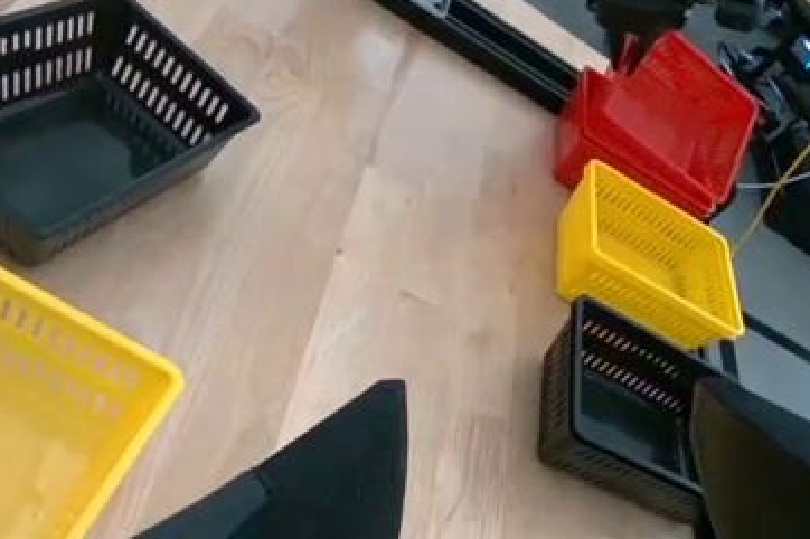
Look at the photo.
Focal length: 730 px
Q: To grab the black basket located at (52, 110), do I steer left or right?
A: left
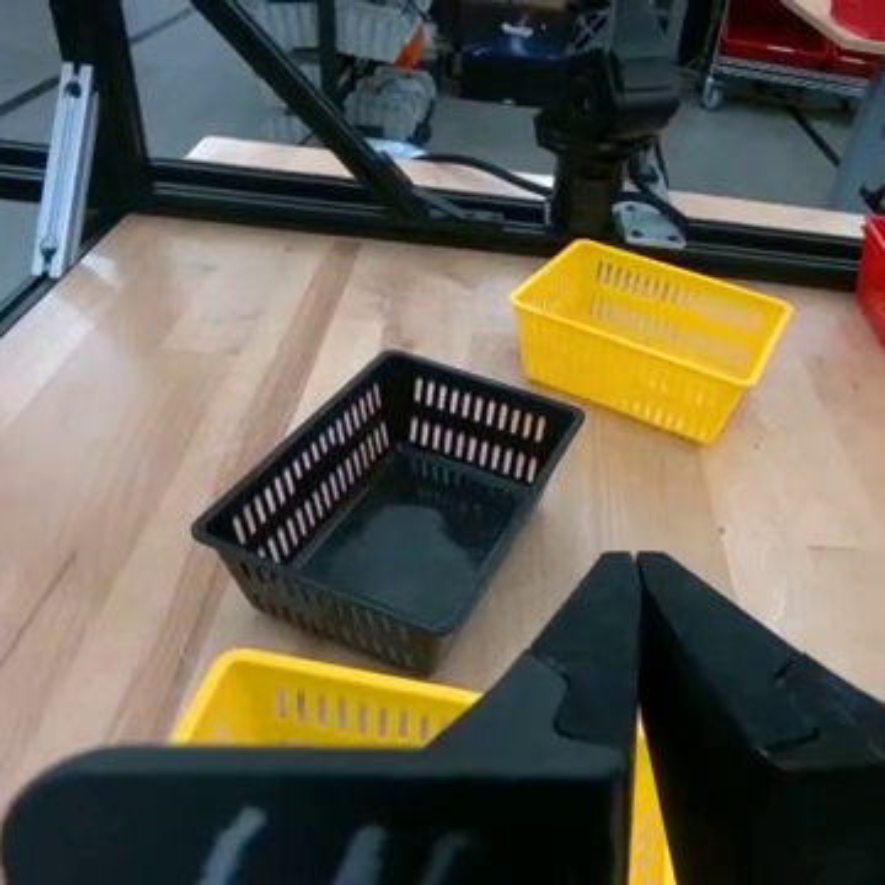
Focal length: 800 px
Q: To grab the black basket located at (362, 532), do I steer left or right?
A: left
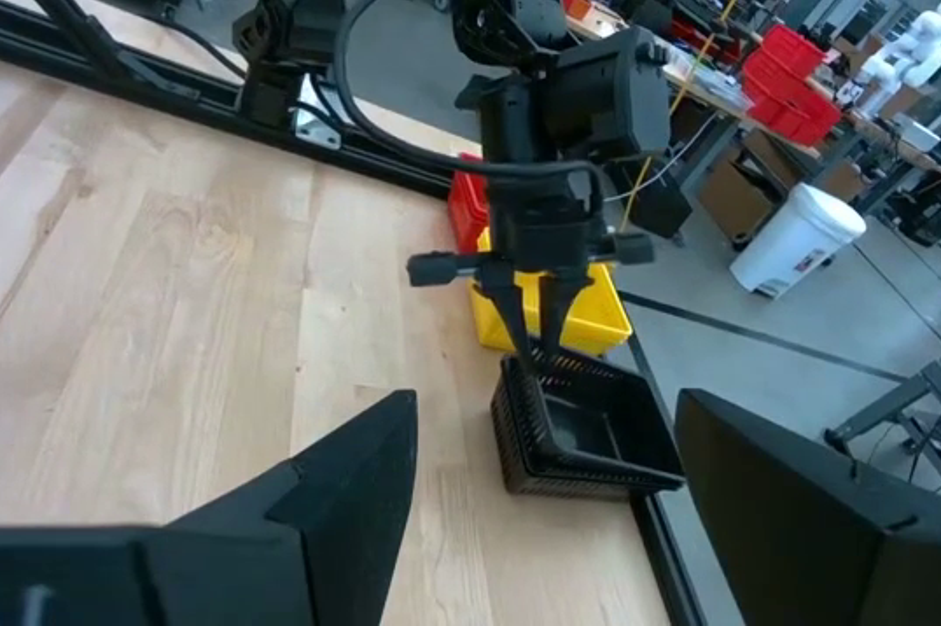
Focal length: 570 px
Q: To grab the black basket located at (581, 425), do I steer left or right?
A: right
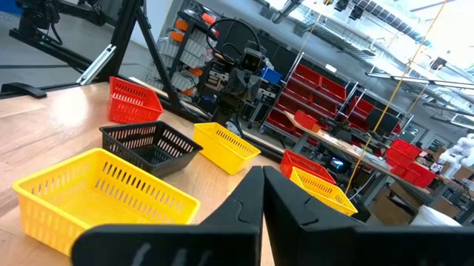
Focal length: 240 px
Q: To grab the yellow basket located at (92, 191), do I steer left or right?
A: left
